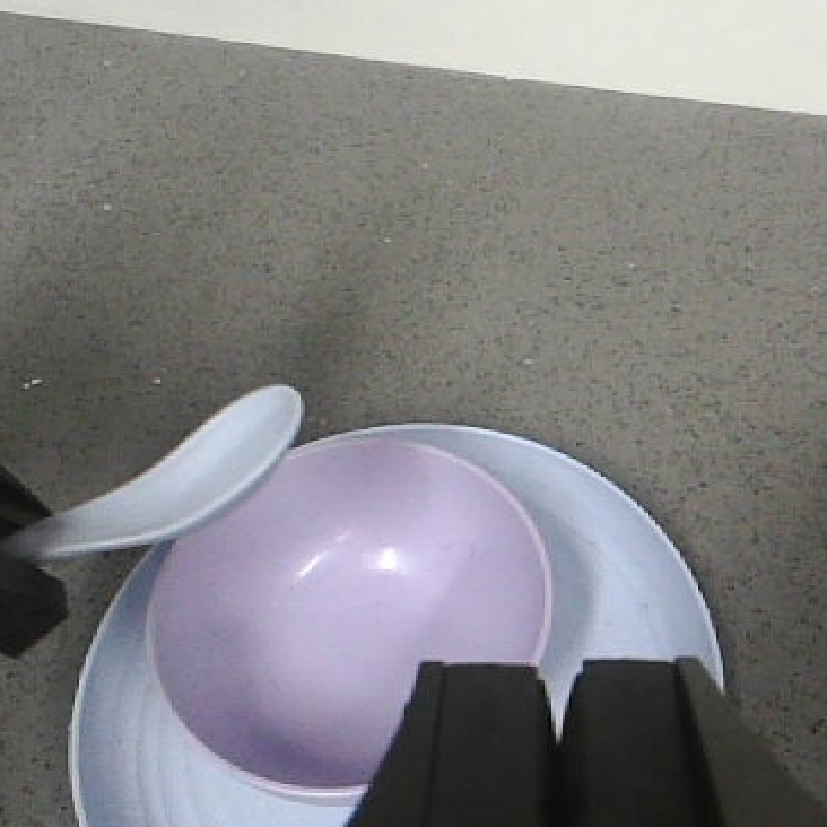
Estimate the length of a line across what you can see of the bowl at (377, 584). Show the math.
Real size ~ 12.9 cm
Opposite edges: (188, 726), (504, 489)
Size in pixels = sqrt((504 - 188)**2 + (726 - 489)**2) = 395 px
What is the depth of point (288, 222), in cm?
57.0
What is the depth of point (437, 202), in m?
0.581
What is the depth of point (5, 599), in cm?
27.2
